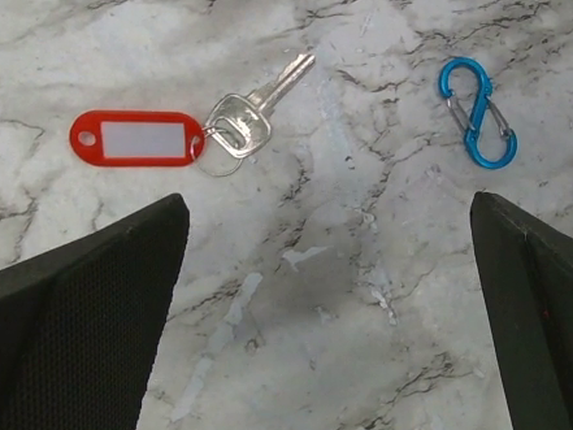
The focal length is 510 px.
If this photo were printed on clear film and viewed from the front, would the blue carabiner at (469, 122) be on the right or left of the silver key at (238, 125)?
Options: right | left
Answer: right
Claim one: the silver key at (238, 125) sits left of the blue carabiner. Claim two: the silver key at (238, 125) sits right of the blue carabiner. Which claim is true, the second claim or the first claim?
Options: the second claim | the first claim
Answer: the first claim
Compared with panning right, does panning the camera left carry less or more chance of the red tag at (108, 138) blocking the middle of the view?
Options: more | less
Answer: more
